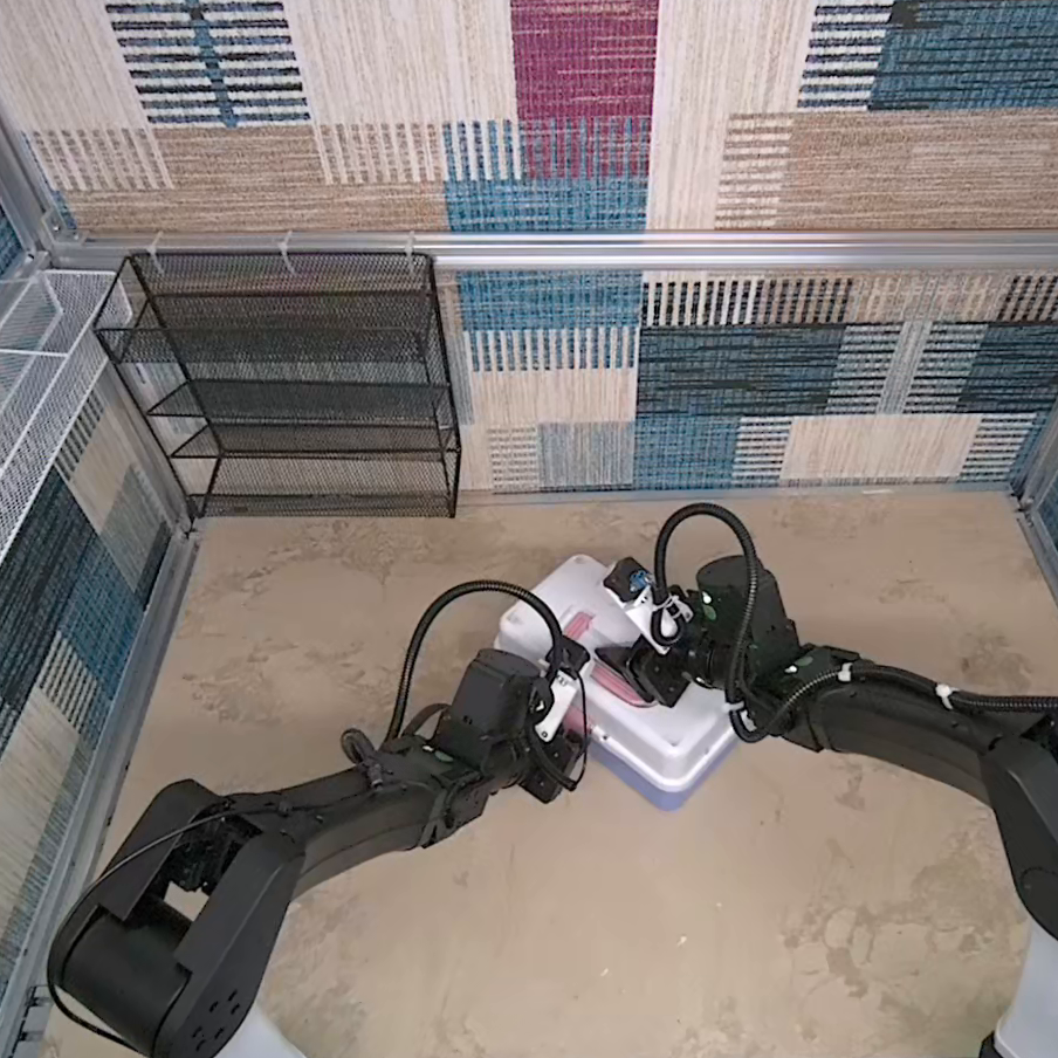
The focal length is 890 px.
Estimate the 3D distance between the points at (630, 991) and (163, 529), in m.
0.876
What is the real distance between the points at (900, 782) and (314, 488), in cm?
84.5
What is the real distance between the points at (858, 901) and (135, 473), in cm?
101.7
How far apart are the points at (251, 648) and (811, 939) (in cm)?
71.6
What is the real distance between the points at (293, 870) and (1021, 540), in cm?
105.0
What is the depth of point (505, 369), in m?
1.118
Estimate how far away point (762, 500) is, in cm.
125.8
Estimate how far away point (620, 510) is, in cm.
122.7
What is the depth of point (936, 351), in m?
1.110
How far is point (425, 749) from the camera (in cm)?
69.8
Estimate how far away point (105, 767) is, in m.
1.032
